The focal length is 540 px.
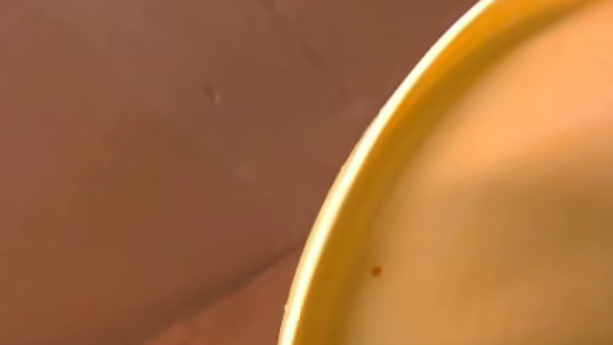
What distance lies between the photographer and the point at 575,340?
128mm

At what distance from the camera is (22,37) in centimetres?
47.9

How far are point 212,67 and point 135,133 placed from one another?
0.111m

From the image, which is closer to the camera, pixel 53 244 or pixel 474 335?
pixel 474 335

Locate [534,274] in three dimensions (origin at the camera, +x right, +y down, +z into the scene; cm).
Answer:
(5.1, 2.3, 12.2)

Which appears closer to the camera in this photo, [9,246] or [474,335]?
[474,335]

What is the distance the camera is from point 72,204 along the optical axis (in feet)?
1.952

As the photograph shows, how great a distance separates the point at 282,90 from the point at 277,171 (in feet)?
0.324

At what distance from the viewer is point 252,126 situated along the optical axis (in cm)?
55.9

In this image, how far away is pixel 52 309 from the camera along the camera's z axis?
0.701 metres

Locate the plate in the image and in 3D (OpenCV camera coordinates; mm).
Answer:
(574, 228), at (61, 13, 125)

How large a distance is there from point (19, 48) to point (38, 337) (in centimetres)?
44.7

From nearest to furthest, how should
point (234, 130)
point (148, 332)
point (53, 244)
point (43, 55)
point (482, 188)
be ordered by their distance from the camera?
point (482, 188)
point (43, 55)
point (234, 130)
point (53, 244)
point (148, 332)

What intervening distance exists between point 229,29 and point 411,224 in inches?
16.65

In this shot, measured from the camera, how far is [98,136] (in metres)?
0.547

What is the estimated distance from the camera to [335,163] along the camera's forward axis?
597mm

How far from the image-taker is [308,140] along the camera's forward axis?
0.575 metres

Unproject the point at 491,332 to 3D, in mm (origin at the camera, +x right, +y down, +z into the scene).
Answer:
(40, 35, 119)
